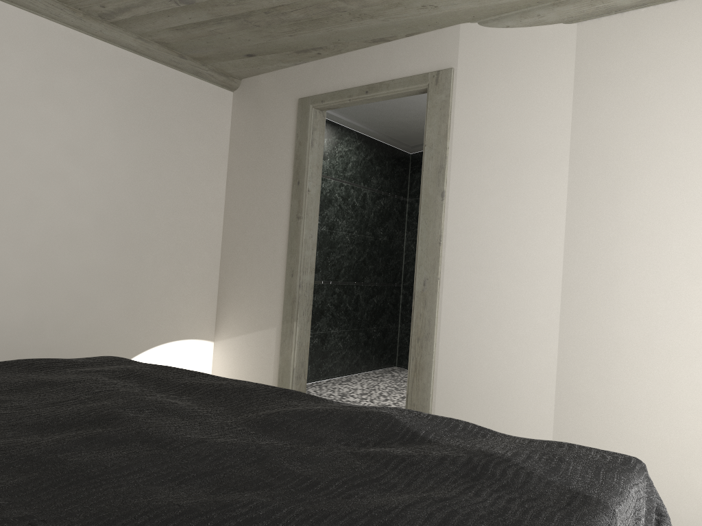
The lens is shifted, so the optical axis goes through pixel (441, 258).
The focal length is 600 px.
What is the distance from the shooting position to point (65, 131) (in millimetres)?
3975

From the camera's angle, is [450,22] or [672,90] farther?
[450,22]

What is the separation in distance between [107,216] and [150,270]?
530 mm

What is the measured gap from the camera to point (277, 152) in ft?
15.7

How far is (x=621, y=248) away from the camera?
3.14 meters

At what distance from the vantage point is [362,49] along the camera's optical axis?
14.0ft

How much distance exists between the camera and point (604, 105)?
10.7ft

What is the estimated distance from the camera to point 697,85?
9.70ft

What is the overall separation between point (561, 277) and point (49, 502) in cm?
270

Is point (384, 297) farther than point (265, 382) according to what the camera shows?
Yes

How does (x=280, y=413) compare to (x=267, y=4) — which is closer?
(x=280, y=413)

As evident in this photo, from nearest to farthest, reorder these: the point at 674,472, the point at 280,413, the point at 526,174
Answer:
the point at 280,413 → the point at 674,472 → the point at 526,174

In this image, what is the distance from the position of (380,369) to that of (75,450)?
6310mm

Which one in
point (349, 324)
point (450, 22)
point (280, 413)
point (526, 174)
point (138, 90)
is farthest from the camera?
point (349, 324)

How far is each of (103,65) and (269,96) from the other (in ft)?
3.91

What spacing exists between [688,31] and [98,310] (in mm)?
4145

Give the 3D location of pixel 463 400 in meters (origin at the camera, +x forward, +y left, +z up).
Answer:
(3.57, -0.13, -0.85)

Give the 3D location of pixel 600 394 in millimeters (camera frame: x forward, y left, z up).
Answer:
(3161, -840, -716)

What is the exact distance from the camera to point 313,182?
4562mm

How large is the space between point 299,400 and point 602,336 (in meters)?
1.79

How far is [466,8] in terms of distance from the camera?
3515 mm

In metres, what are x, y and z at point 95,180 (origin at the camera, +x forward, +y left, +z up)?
(4.17, 2.40, 0.54)

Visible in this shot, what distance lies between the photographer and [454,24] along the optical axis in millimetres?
3743
